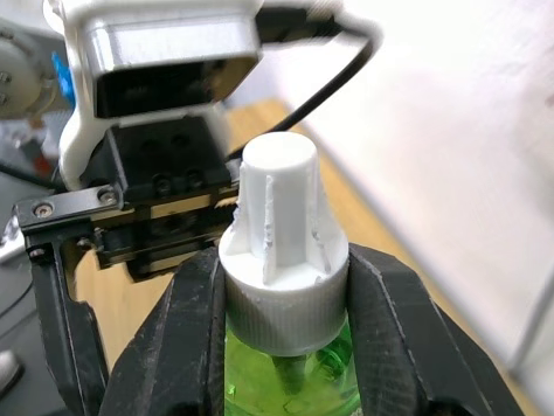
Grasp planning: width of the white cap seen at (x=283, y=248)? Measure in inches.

About 1.0 inches.

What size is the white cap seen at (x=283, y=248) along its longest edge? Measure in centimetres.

Somewhere around 4.4 centimetres.

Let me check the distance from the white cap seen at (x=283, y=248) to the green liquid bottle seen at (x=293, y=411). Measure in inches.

About 1.6 inches.

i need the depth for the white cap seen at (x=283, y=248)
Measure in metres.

Its depth is about 0.082 metres.

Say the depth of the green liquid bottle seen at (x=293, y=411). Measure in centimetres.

I'd estimate 9.7 centimetres.

